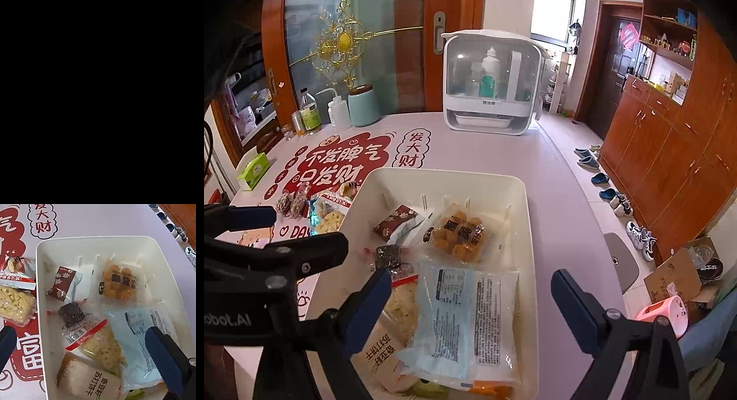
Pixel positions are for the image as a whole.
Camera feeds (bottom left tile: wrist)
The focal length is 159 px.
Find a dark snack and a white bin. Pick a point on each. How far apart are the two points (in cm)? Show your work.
Dark snack: pixel (71, 312), depth ≈ 27.8 cm
White bin: pixel (98, 243), depth ≈ 29.7 cm
Difference in the image plane ≈ 13.9 cm
Depth difference = 29.7 - 27.8 = 1.9 cm
Total distance = sqrt(difference in the image plane^2 + depth difference^2) = sqrt(13.9^2 + 1.9^2) = 14.0 cm
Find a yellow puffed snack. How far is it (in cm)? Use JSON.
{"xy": [12, 302], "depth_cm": 27.0}
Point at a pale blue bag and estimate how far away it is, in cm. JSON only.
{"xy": [139, 341], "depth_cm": 22.4}
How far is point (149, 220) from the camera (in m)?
0.465
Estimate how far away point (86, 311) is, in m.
0.289
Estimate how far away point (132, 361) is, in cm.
20.7
